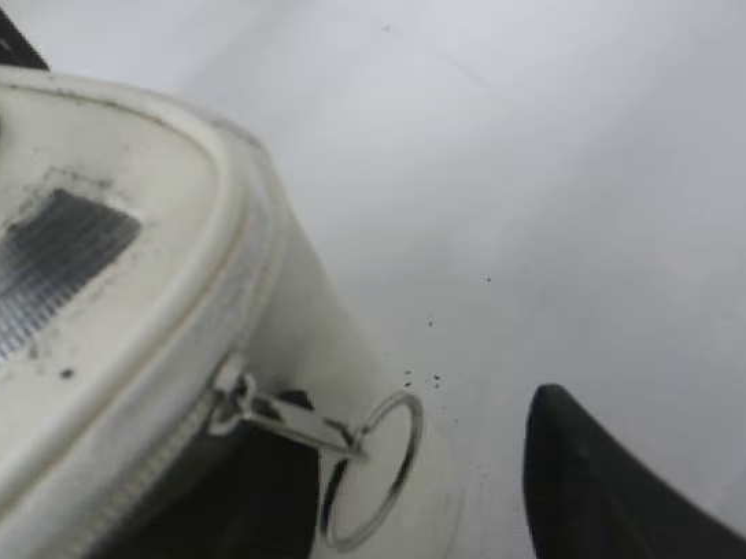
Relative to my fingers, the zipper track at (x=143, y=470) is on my left.
